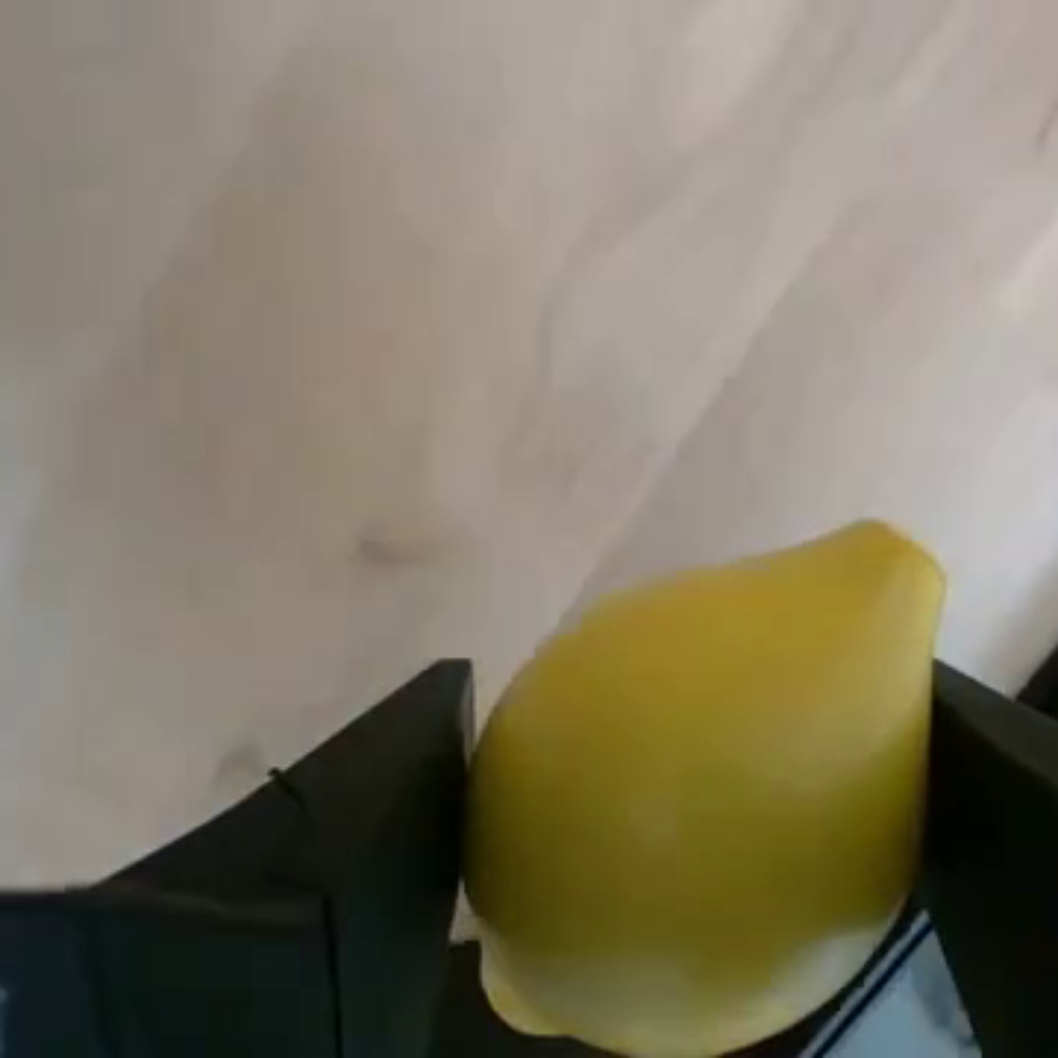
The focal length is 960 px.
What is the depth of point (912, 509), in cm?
22.0
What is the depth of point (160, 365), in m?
0.134
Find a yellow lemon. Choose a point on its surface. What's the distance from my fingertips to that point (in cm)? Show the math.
Where the fingertips would meet: pixel (679, 703), depth ≈ 10.9 cm
Yellow lemon: pixel (703, 759), depth ≈ 7.6 cm
Forward = object depth - fingertip depth = 7.6 - 10.9 = -3.3 cm
Right of the fingertips ≈ -0.1 cm
Down from the fingertips ≈ -0.1 cm
Straight-line distance = √(forward² + right² + down²) = √((-3.3)² + (-0.1)² + (-0.1)²) = 3.3 cm
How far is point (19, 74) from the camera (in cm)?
11.3
